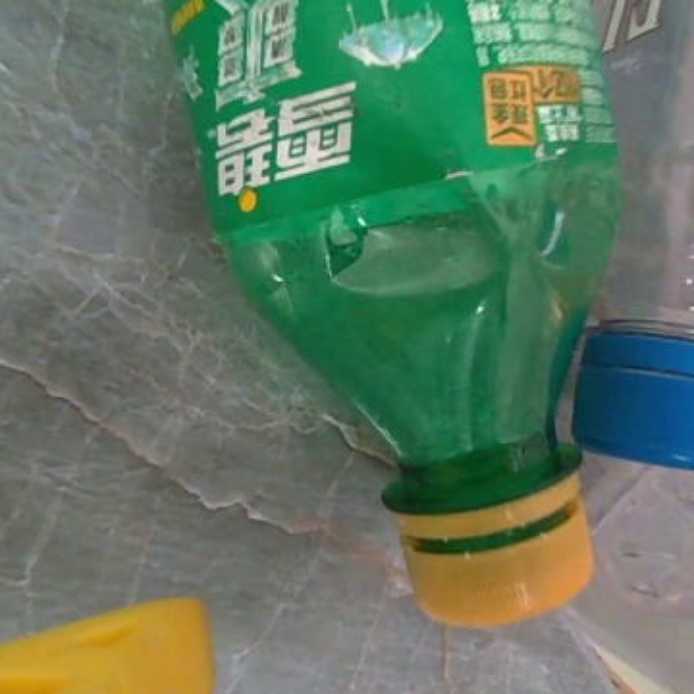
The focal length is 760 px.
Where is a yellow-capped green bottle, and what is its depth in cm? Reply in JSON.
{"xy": [386, 178], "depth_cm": 8.9}
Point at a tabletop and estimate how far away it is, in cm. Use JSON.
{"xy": [20, 371], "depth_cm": 11.9}
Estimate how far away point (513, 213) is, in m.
0.09
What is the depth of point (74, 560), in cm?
12.3
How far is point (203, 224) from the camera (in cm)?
13.2
